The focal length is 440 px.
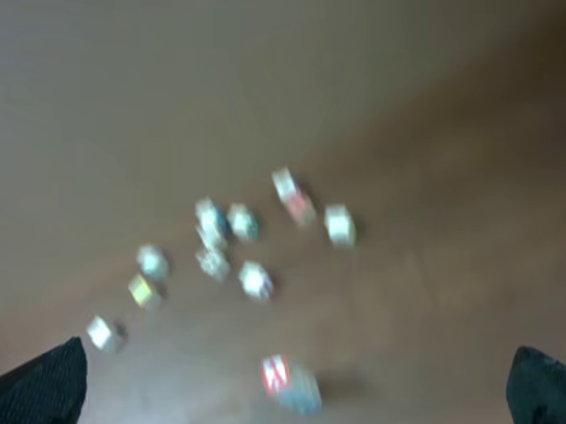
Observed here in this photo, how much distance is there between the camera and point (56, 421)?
0.086 m

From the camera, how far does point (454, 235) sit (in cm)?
57.9

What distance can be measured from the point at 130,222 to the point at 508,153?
0.654m

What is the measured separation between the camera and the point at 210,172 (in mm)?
789

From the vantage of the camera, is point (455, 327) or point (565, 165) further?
point (565, 165)

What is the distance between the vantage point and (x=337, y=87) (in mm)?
722

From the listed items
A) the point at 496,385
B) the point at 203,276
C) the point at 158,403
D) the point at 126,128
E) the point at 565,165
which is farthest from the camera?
the point at 203,276

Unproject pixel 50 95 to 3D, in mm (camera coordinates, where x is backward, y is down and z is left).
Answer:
(-624, -165, 328)

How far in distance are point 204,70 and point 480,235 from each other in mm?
452

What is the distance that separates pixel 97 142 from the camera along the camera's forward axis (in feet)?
2.281

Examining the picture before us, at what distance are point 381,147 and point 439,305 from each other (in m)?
0.295

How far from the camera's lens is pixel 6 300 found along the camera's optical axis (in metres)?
0.905

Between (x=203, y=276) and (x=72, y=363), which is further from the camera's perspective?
(x=203, y=276)

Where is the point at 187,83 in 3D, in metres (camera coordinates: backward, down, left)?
(-0.657, -0.193, 0.143)

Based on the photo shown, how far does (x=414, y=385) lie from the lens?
0.498 metres

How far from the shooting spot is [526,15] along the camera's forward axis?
2.304 ft

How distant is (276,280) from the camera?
2.201 ft

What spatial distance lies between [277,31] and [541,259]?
1.524ft

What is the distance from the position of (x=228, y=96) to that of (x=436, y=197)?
0.352 meters

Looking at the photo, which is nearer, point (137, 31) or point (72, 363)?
point (72, 363)

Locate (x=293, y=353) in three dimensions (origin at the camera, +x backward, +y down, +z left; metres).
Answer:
(-0.589, 0.189, -0.015)

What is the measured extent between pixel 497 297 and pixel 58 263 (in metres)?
0.777

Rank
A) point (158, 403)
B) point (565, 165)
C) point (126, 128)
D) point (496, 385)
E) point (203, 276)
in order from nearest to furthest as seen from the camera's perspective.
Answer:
point (496, 385) → point (565, 165) → point (158, 403) → point (126, 128) → point (203, 276)
